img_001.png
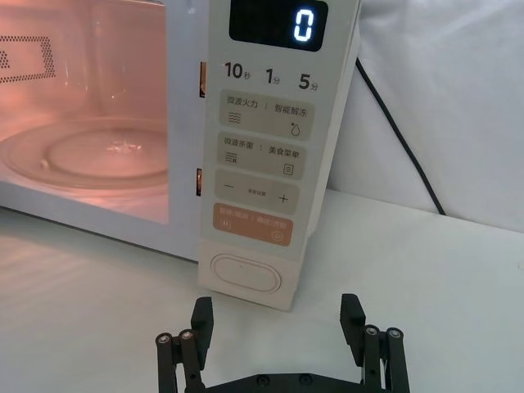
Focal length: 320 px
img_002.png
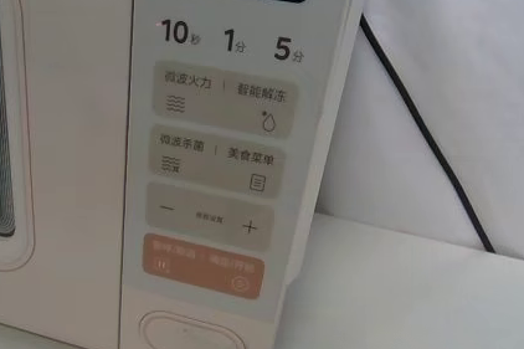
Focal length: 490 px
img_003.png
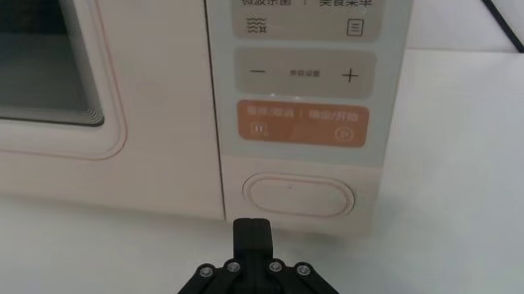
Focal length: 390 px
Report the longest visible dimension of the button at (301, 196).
~0.058 meters.
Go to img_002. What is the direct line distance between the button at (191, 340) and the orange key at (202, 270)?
~0.044 meters.
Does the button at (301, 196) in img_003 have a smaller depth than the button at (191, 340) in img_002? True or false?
True.
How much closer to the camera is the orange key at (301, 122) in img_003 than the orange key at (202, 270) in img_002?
0.053 meters.
